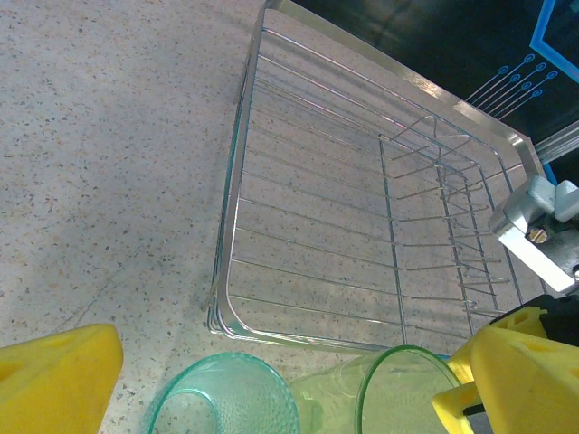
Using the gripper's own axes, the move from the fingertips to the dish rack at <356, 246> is 2.7 inches right, 5.4 inches down and 10.8 inches forward.
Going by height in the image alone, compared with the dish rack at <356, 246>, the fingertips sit lower.
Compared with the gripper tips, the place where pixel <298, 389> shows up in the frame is lower.
